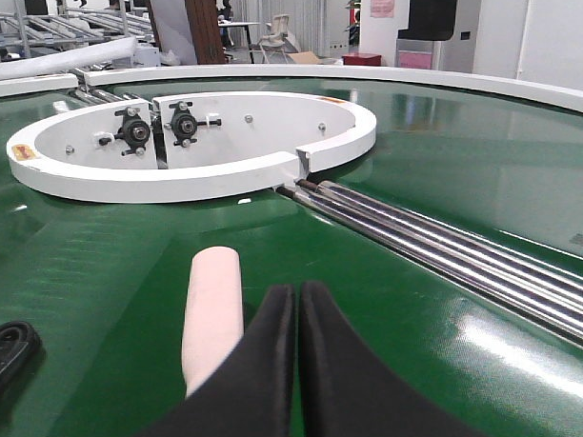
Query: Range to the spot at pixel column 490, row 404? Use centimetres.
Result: Around 31.2 centimetres.
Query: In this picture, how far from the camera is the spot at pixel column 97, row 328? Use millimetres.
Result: Around 391 millimetres.
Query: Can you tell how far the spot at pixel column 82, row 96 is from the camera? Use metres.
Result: Around 1.331 metres.
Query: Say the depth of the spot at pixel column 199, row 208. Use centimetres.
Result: Around 59.8 centimetres.
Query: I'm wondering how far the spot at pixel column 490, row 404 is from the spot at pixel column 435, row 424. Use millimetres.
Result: Around 288 millimetres.
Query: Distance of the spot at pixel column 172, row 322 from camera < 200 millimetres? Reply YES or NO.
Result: NO.
